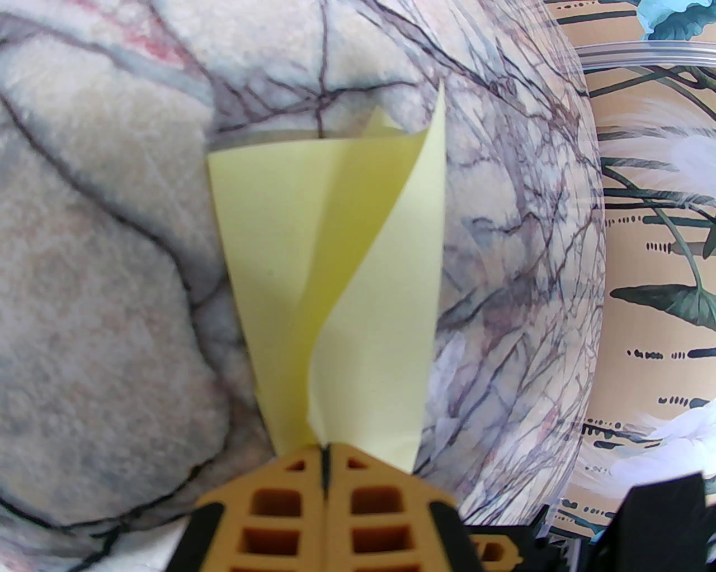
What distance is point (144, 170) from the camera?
7.2 cm

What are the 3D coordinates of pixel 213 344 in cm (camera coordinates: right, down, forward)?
(-2.6, 1.6, 8.5)

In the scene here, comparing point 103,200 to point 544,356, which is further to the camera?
point 544,356

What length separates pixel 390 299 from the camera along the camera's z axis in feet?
0.326

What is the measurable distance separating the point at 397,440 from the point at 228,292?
0.068m

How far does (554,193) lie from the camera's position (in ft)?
0.798

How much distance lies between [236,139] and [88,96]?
0.127 feet

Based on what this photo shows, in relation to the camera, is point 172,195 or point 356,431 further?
point 356,431

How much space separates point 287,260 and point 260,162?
0.080ft

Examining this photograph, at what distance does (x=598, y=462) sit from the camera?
50.6cm

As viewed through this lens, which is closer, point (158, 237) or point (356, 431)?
point (158, 237)

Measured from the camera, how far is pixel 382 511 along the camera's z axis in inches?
2.81

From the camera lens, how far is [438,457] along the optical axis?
154 mm

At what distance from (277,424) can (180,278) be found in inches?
1.76

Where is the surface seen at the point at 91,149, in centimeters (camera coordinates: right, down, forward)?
(-4.9, -2.6, 6.3)

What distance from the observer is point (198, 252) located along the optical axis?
0.266 feet

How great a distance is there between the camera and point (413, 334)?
4.08 inches

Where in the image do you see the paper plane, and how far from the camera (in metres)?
(335,280), 0.093 metres
